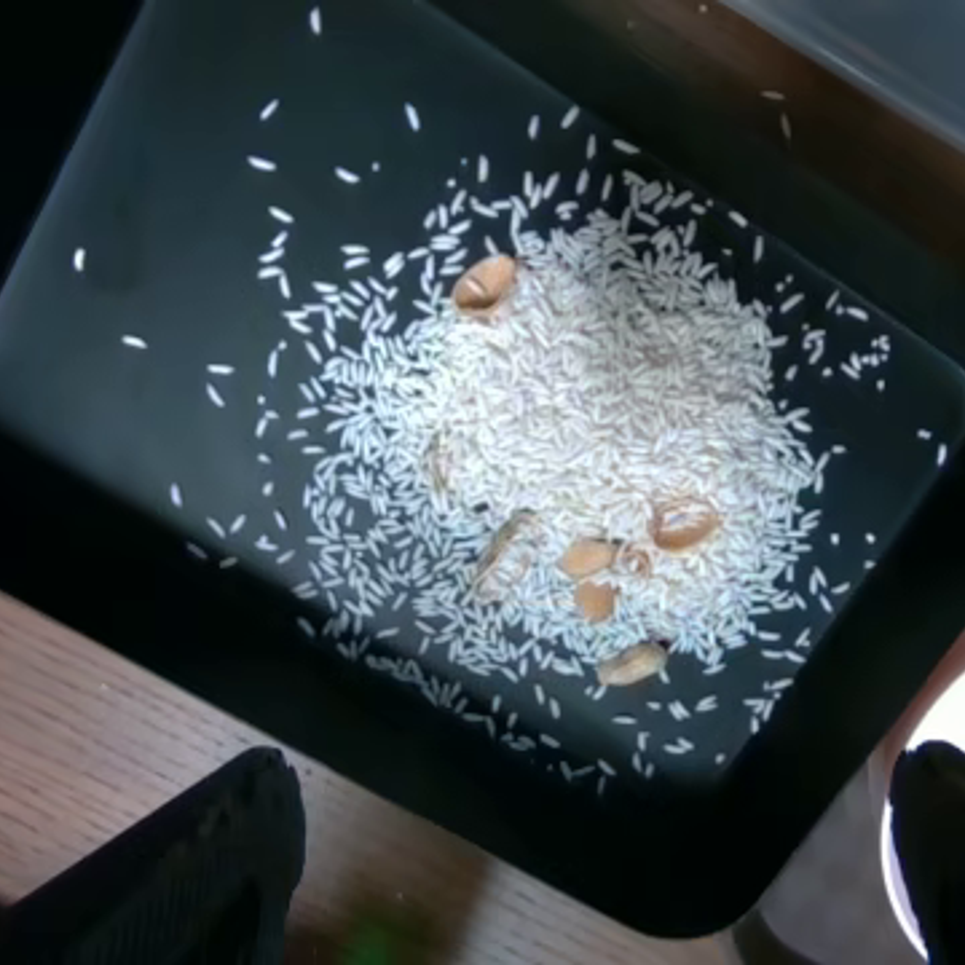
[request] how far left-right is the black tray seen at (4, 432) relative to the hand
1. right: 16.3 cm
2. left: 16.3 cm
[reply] 2
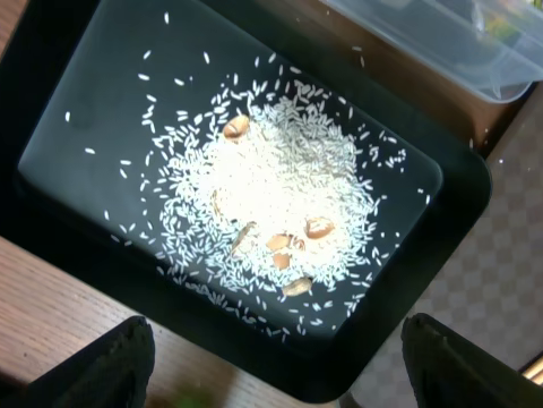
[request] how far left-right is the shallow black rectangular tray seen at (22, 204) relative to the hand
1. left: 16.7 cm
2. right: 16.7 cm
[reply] 1
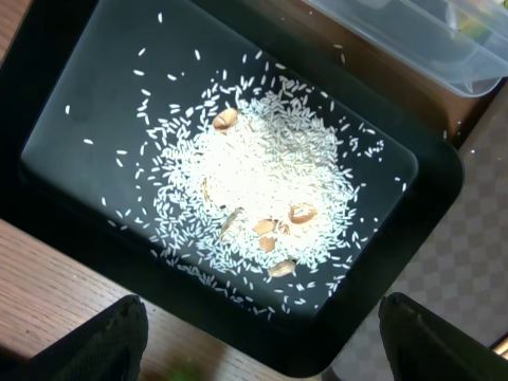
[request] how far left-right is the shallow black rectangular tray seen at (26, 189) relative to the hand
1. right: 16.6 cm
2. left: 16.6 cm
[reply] 2
